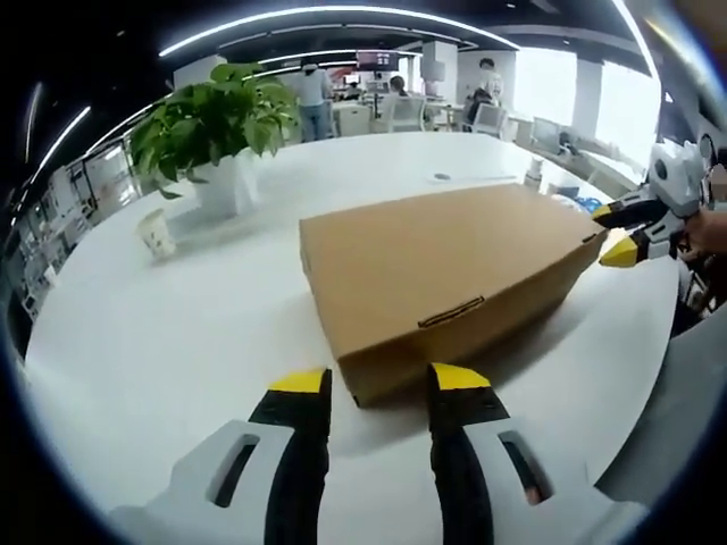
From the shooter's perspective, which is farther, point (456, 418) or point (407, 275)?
point (407, 275)

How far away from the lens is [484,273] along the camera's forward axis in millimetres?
137

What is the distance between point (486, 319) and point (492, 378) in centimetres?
9.5

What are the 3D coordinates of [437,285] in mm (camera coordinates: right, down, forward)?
(36, 13, 131)

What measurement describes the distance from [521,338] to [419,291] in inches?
6.60

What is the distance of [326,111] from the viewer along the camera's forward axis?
232.8 centimetres

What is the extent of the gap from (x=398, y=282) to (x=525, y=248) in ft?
0.341

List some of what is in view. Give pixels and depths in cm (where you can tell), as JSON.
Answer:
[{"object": "brown cardboard shoe box", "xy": [443, 273], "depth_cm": 13.8}, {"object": "paper cup", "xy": [156, 233]}, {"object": "potted plant", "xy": [216, 119], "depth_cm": 28.7}, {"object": "white table", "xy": [148, 341]}]

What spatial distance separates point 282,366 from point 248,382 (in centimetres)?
3.9

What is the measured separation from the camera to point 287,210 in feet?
1.410

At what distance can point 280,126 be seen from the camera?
1.436 feet

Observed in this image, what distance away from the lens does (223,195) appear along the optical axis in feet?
1.305

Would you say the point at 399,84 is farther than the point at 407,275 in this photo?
Yes

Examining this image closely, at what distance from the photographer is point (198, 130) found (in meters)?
0.275

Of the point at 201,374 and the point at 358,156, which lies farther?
the point at 358,156

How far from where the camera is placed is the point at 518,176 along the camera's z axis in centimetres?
57.9

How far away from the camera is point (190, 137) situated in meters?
0.273

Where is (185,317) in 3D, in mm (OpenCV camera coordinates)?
(-247, 72, 238)
